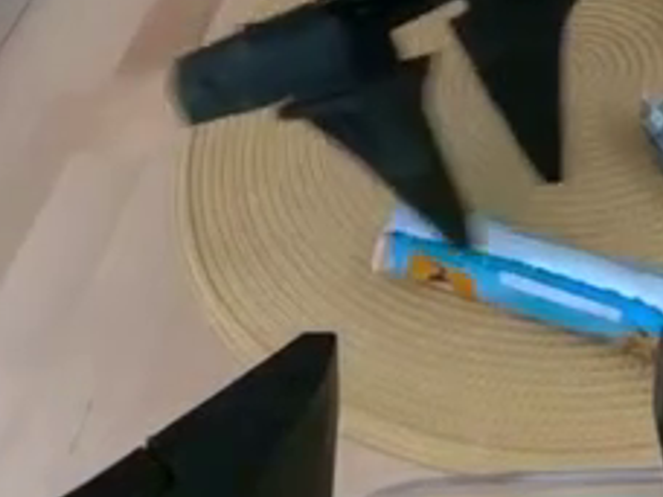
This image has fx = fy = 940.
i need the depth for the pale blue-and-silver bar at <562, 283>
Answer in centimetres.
approx. 31.2 cm
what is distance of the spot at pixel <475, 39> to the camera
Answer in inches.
approx. 13.9 in
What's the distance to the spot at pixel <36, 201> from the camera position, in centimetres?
approx. 46.3 cm
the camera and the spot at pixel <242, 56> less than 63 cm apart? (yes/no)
yes
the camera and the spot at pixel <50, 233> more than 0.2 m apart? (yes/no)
yes
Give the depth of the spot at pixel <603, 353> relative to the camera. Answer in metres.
approx. 0.318 m
